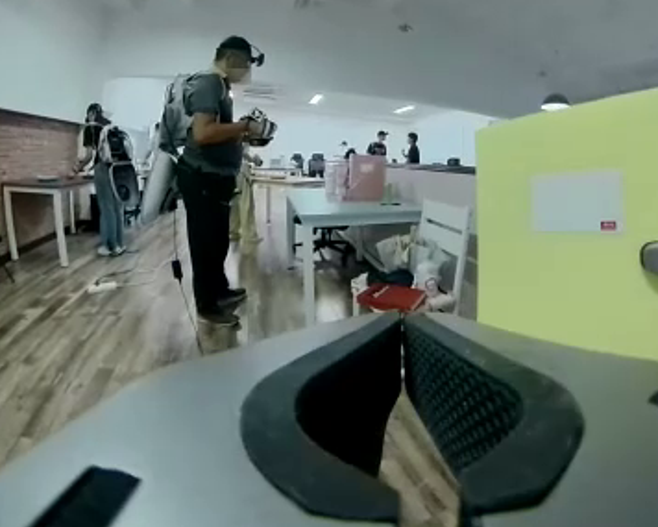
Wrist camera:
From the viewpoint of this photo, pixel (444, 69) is 346.8 centimeters away.
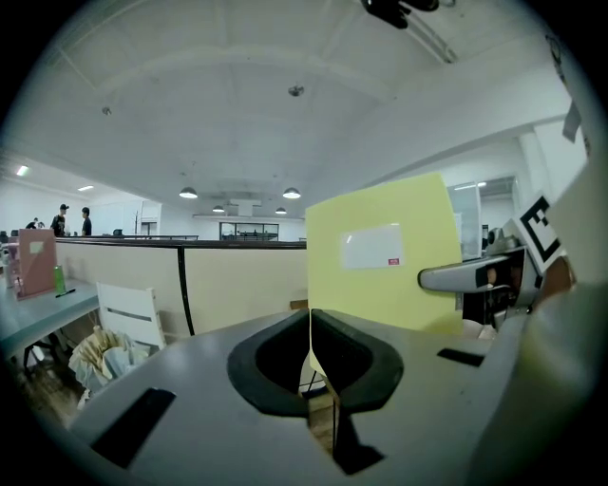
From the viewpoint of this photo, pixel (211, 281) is 54.8 centimeters away.
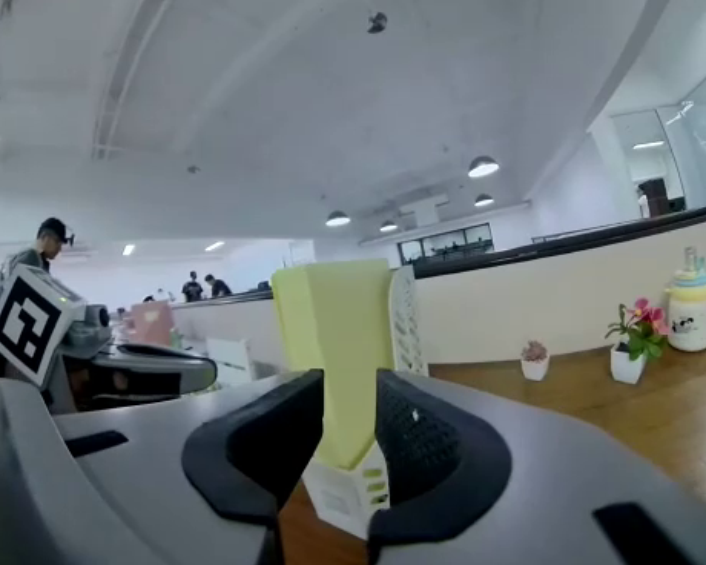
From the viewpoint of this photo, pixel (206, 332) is 141.1 centimeters away.
